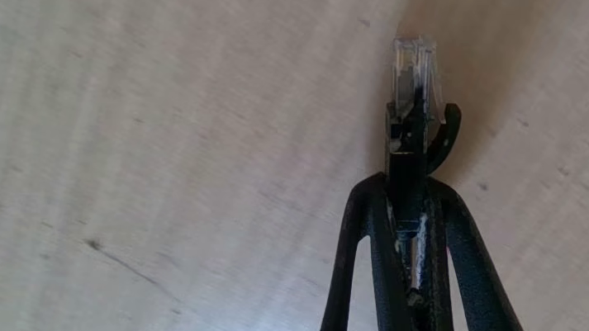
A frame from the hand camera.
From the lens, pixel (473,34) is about 4.8 in away.
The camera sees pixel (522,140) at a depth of 5.2 in.
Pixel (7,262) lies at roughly 6.6 in from the camera.
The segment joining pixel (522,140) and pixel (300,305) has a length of 3.1 in.
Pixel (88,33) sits 5.4 in from the camera.
